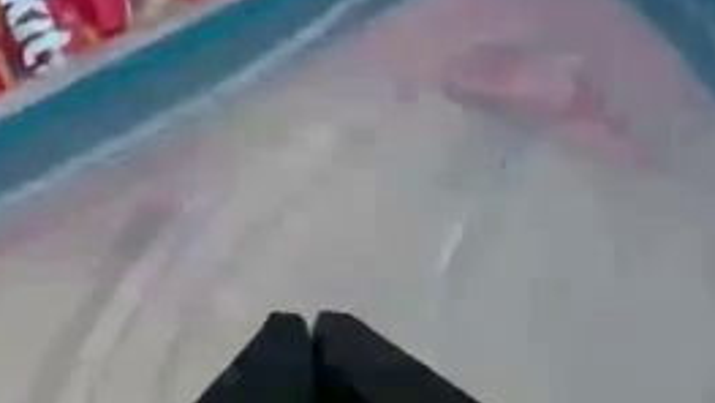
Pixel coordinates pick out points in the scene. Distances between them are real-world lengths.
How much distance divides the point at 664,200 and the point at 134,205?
0.357 ft

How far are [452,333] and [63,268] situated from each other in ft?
0.259

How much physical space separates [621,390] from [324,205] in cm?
6.7

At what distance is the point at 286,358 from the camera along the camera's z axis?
90 mm

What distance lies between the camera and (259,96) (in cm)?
19.1

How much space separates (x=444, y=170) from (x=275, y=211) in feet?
0.119

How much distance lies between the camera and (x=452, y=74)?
0.645 feet

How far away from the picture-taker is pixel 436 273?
18.2cm

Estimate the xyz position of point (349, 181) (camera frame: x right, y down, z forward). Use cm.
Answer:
(-0.3, -0.4, 18.8)

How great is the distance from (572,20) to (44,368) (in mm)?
133

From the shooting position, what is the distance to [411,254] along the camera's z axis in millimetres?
184

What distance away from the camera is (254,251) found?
0.180 meters

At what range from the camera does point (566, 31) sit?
0.655 ft

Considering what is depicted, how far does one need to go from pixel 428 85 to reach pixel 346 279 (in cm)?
4.7

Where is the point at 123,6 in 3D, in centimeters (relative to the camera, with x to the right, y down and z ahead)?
(-5.0, -4.1, 18.2)

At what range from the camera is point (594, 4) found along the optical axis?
0.201 meters

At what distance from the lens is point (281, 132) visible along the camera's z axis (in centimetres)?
18.9

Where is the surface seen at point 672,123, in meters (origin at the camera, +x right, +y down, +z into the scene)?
(0.064, -0.016, 0.197)
